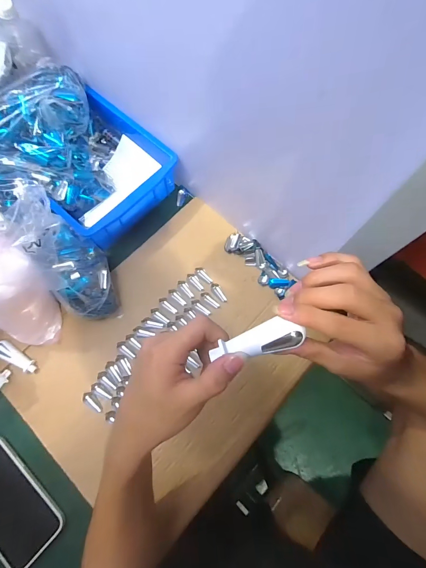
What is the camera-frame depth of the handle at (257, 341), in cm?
23.7
